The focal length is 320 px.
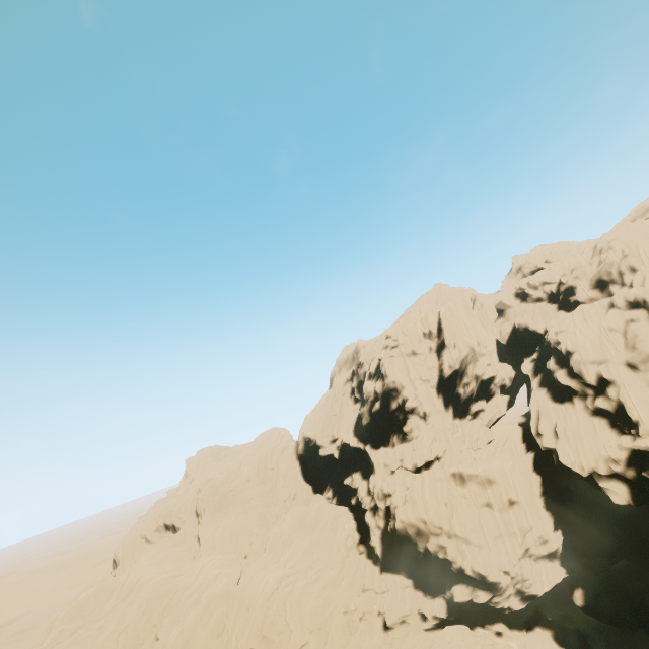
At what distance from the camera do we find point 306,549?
157 ft

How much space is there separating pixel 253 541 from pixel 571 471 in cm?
4642

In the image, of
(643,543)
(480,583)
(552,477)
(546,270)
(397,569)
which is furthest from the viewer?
(546,270)

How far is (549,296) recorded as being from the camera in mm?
55156

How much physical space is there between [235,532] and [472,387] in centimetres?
4433

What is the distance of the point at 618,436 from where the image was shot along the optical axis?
3328cm

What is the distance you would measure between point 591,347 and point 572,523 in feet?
66.6

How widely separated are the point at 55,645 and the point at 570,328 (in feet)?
246

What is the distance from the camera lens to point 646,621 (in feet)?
99.3

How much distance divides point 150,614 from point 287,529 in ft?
63.6

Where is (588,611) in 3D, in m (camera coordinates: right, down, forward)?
(26.43, 28.77, 32.47)

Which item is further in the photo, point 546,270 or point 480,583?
point 546,270

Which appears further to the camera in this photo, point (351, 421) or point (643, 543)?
point (351, 421)

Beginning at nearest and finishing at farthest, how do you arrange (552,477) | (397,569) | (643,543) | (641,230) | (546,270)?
(643,543), (552,477), (397,569), (641,230), (546,270)

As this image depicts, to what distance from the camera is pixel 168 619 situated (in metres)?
39.6

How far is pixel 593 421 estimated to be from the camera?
120 feet

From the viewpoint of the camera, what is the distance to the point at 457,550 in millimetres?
37781

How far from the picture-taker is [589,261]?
49.3 m

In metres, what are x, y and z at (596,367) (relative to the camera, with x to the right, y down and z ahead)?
(32.17, 5.09, 38.34)

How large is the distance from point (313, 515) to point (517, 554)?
29.2 m

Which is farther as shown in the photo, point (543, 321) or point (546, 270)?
point (546, 270)

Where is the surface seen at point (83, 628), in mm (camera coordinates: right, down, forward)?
(-29200, 36823, 39344)

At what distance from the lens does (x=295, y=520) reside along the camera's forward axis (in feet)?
171
